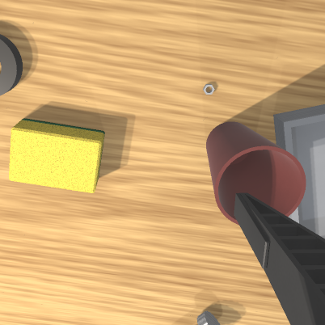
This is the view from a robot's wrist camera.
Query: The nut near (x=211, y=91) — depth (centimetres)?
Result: About 37.3 centimetres.
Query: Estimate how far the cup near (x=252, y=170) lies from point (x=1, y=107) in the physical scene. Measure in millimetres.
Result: About 265 millimetres.
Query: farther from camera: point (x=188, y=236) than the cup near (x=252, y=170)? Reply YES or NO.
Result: YES.
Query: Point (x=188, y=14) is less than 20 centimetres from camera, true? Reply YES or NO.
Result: NO.
